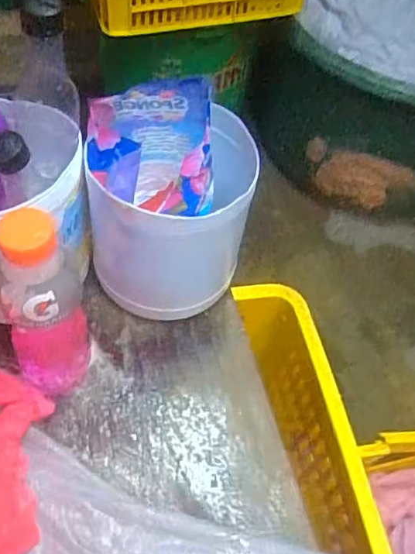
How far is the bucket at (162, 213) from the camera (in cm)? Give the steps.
Opposite edges: (171, 78), (171, 321)
Physical span: about 23.2 cm
Span in pixels = 321 - 78 = 243 px
Focal length: about 560 px
Depth = focal length * physical span / span in pixels = 560 * 23.2 / 243 = 53.5 cm
